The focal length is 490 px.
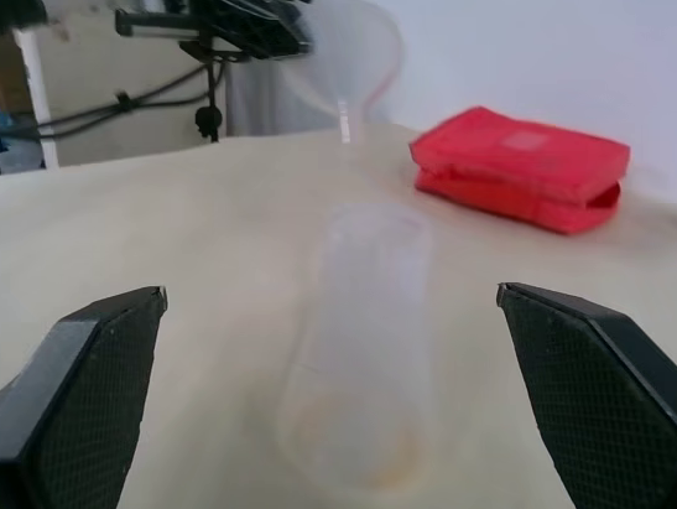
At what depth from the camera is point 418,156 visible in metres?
0.659

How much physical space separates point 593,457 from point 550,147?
64.8cm

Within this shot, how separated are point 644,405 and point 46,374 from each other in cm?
7.7

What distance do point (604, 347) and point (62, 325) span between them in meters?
0.079

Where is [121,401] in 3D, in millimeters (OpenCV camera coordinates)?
(-34, 23, 75)

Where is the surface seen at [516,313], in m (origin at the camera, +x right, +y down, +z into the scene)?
(0.035, 0.012, 0.097)

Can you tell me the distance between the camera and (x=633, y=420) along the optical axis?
0.065 metres

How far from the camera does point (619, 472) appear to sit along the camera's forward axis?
6.8 cm

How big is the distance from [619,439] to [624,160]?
659 millimetres

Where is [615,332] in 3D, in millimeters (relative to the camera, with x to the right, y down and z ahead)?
(40, 11, 73)

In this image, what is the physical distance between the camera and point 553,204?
1.857 ft

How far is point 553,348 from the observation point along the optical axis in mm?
83

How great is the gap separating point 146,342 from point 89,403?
0.024 m

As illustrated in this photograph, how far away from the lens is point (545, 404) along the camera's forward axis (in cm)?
8.6

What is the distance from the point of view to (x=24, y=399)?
2.26 inches

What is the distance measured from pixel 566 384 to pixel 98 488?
0.237 ft

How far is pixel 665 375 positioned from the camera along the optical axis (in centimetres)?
6.6

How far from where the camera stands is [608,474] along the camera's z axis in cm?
6.9
